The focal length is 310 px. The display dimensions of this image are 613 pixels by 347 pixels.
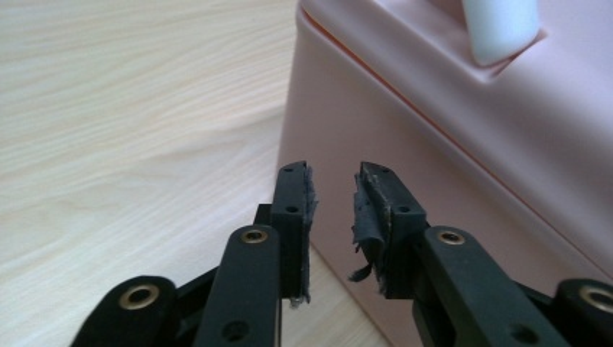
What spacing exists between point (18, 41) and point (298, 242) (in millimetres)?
329

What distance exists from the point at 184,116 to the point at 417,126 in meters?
0.191

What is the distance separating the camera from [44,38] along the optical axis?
10.65 inches

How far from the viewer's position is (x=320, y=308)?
0.178m

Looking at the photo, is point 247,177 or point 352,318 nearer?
point 352,318

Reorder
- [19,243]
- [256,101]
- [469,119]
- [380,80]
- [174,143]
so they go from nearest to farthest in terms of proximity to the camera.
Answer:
1. [469,119]
2. [380,80]
3. [19,243]
4. [174,143]
5. [256,101]

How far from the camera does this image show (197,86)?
26.9 cm

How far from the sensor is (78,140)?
0.703ft

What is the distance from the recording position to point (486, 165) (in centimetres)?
9.8

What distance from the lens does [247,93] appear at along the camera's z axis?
276mm

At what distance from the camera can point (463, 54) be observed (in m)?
0.097

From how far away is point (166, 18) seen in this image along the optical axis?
323mm

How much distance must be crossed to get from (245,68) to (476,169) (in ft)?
0.802

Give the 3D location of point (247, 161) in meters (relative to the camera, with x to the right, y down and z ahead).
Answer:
(-0.043, -0.009, 0.231)

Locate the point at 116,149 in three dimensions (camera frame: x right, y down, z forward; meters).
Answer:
(-0.131, -0.017, 0.215)

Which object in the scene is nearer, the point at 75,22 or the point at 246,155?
the point at 246,155

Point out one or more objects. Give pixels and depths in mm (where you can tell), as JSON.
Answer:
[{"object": "white handle", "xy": [498, 28]}, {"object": "pink box", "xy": [448, 136], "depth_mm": 106}]

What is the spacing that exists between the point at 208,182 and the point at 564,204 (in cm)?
18.7
